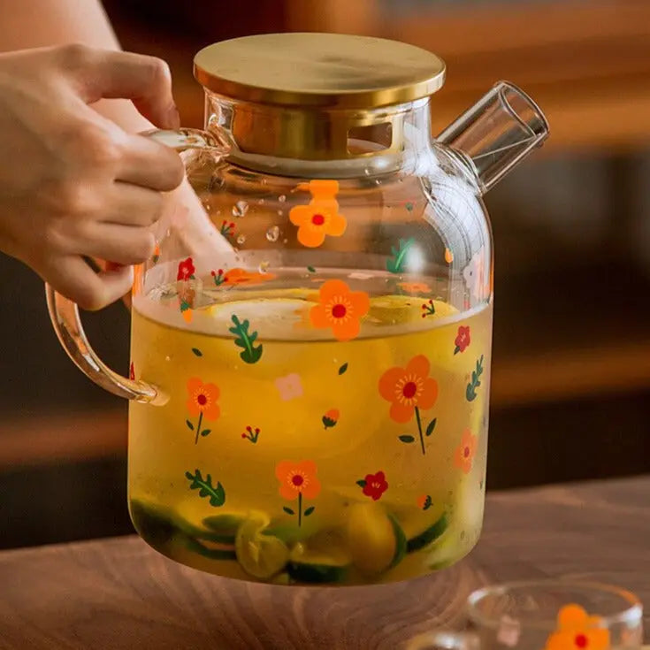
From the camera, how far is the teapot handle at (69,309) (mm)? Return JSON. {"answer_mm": 884}
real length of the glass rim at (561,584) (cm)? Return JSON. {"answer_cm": 6.3}
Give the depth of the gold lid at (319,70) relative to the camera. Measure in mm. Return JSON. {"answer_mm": 855}
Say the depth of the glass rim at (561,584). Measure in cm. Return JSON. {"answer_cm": 82.3}
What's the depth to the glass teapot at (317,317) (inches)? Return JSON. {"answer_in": 34.1}
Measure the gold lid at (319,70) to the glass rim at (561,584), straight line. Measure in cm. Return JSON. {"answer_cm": 21.3}
